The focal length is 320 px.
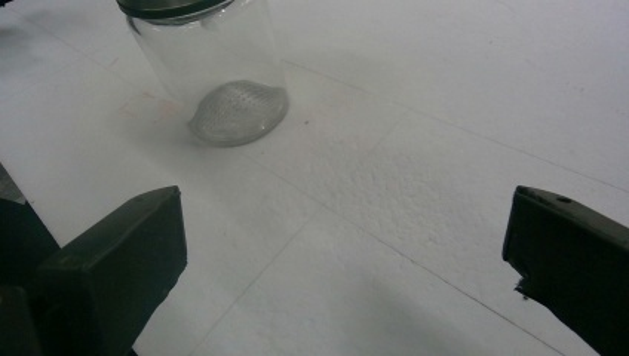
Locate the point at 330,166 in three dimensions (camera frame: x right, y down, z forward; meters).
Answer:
(0.010, -0.006, 0.194)

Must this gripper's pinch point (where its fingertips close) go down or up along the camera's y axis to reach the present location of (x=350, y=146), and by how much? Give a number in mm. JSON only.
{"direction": "up", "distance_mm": 26}

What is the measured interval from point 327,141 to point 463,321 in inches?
4.83

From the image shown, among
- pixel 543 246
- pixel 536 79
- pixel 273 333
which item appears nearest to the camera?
pixel 543 246

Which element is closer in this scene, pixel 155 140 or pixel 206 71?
pixel 206 71

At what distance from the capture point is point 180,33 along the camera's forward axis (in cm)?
15.4

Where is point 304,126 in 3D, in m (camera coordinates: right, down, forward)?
(-0.006, -0.034, 0.217)

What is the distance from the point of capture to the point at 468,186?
174mm

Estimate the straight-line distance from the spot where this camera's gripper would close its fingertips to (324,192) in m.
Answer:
0.071

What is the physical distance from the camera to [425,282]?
0.146 metres

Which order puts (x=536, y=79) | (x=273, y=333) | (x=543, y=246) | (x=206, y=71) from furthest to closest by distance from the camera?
(x=536, y=79)
(x=206, y=71)
(x=273, y=333)
(x=543, y=246)

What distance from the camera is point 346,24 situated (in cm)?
29.3

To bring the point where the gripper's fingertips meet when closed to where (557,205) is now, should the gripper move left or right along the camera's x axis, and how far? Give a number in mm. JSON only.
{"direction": "right", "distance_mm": 47}

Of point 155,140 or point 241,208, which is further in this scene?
point 155,140

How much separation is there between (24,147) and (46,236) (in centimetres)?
9.9

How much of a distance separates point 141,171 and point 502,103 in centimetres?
23.9

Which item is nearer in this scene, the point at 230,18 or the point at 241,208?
the point at 230,18

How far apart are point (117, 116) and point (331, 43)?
0.600 ft

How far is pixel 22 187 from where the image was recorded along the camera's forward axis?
8.47 inches

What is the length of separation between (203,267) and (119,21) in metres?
0.335

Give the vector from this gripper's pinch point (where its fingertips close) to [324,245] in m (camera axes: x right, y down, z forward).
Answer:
(-0.004, 0.028, 0.051)

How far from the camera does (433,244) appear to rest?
0.514 ft

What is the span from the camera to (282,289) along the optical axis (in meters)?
0.153

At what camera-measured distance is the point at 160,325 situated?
0.150 metres

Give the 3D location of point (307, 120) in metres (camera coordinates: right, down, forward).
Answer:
(-0.004, -0.039, 0.221)

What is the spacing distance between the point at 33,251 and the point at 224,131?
128mm

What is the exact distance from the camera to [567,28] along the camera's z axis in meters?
0.244
